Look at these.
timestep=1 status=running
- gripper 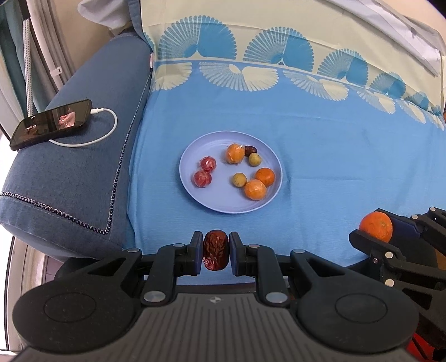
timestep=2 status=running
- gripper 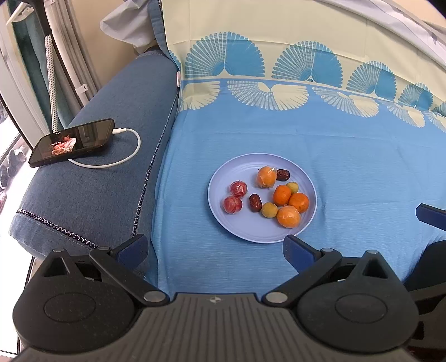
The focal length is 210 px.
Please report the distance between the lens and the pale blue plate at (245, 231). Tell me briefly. 13.1in.
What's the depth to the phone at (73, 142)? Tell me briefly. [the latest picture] Roughly 10.3in from the viewpoint.
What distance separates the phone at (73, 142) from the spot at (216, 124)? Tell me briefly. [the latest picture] roughly 14.2in
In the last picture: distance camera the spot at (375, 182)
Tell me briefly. It's about 14.5in away.
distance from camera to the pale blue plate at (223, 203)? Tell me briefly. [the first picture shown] Close to 14.5in.
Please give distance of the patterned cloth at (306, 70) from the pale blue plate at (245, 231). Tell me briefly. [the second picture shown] About 23.3in, straight-line.
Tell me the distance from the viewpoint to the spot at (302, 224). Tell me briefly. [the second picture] About 12.6in.
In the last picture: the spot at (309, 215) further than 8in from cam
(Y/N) Y
